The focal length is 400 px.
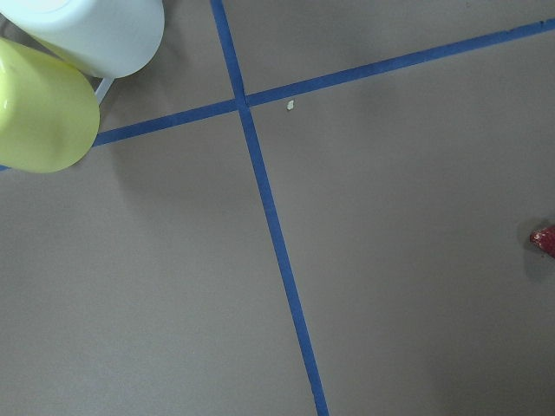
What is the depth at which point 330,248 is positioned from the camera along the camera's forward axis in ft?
1.132

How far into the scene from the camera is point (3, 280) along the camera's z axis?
33.5 centimetres

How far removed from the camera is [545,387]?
361mm

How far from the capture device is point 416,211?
346mm

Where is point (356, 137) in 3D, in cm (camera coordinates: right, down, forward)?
(6.6, -6.2, 33.9)

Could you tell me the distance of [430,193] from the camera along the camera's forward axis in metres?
0.345

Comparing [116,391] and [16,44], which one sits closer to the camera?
[16,44]

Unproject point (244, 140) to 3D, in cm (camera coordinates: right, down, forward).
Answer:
(-2.7, -5.8, 33.6)

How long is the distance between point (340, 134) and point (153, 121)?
0.156 meters

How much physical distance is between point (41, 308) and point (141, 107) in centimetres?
18.9

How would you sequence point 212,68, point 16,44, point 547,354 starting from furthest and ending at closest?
1. point 547,354
2. point 212,68
3. point 16,44

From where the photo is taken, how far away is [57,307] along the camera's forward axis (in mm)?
339

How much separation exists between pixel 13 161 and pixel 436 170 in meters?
0.306

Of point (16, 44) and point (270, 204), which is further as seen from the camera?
point (270, 204)

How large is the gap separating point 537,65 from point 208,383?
1.285 ft

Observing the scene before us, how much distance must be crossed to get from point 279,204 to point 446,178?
0.472ft

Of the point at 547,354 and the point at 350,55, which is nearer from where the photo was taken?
the point at 350,55

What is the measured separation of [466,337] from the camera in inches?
13.98

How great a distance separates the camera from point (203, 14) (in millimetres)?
328

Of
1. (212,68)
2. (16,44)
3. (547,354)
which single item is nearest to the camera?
(16,44)

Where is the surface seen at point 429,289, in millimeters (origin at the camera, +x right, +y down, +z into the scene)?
(132, 69, 351)

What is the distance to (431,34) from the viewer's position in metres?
0.336
